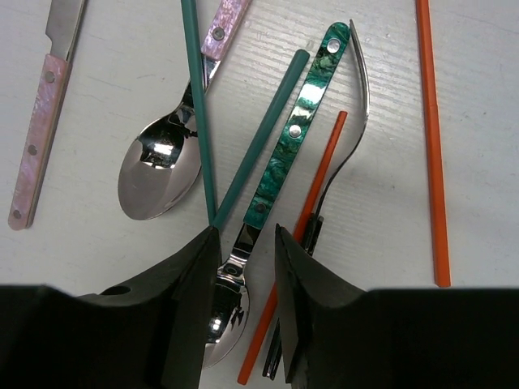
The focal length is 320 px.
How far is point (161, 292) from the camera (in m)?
0.073
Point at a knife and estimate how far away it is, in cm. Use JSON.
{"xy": [66, 14], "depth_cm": 17.8}
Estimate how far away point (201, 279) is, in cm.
10.7
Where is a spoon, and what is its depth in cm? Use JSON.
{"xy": [231, 301], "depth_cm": 18.8}
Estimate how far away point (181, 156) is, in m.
0.171
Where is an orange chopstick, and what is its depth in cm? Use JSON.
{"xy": [269, 309], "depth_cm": 20.1}
